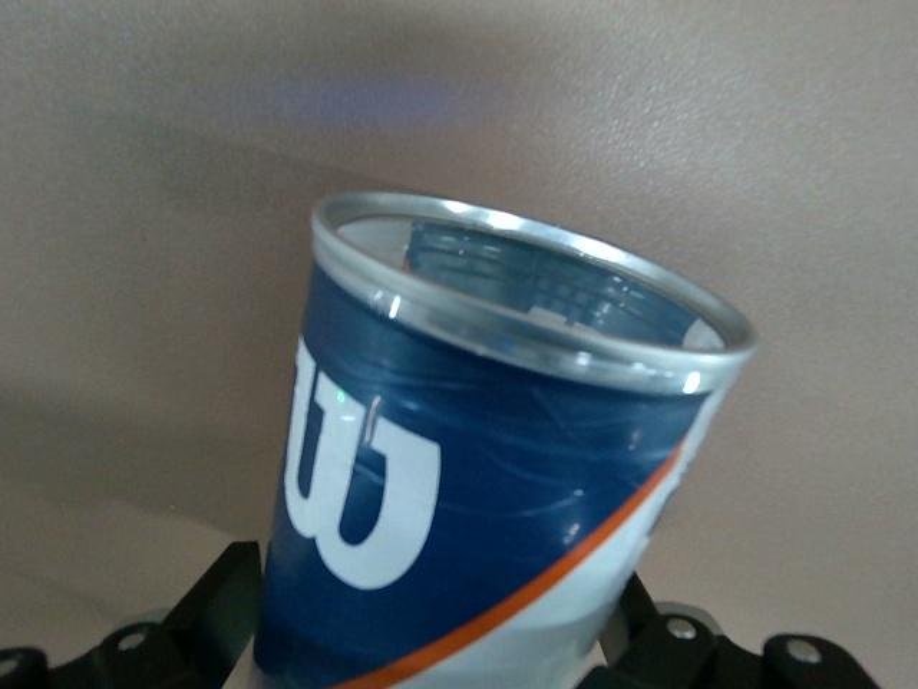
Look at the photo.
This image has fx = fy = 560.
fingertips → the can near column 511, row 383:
10 cm.
